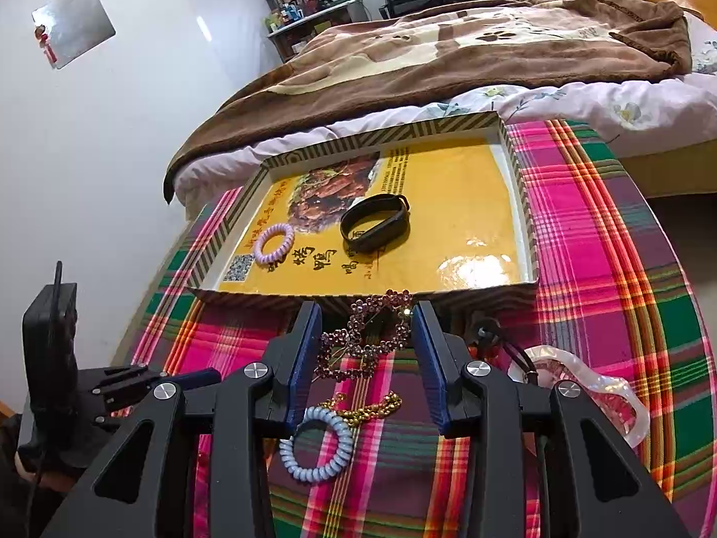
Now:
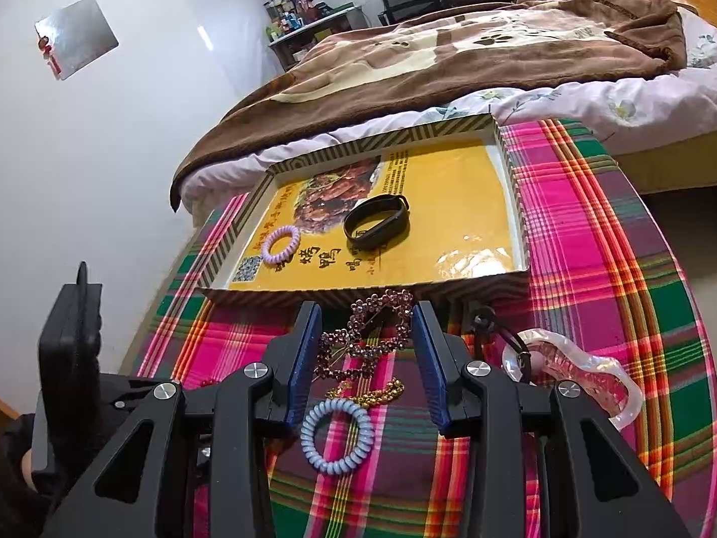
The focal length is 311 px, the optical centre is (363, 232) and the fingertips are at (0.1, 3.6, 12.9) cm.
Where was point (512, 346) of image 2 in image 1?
[518, 364]
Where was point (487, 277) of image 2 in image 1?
[493, 288]
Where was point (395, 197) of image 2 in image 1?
[395, 196]
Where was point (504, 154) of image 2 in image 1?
[510, 155]
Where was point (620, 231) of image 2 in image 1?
[628, 240]
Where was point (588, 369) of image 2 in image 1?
[596, 389]
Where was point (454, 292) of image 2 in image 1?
[457, 302]
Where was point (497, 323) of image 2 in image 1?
[502, 337]
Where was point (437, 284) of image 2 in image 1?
[440, 293]
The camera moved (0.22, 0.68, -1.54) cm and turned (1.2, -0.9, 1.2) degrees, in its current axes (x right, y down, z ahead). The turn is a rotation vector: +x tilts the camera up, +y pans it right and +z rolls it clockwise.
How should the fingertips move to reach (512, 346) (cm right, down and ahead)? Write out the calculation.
Match in image 1: (518, 364)
Lens distortion: too large to triangulate
Depth ≈ 15.0 cm
Right of the camera ≈ 8.3 cm
Down from the camera ≈ 6.3 cm
Offset = (right, down, depth) - fingertips = (8.3, 6.3, 15.0) - (0.1, 3.6, 12.9) = (8.2, 2.7, 2.1) cm
Would the fingertips close on that exact spot? no
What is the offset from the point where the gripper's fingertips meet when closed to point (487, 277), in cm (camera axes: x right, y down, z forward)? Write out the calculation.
Match in image 1: (493, 288)
Lens distortion: too large to triangulate
Depth ≈ 18.5 cm
Right of the camera ≈ 7.9 cm
Down from the camera ≈ 2.8 cm
Offset = (right, down, depth) - fingertips = (7.9, 2.8, 18.5) - (0.1, 3.6, 12.9) = (7.8, -0.8, 5.6) cm
Would the fingertips close on that exact spot? no
